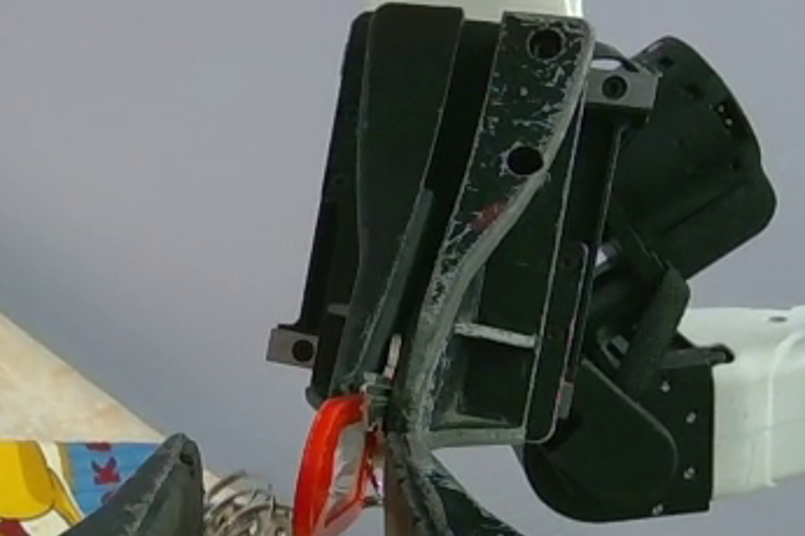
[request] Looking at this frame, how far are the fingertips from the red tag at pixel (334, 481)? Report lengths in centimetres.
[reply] 1.0 cm
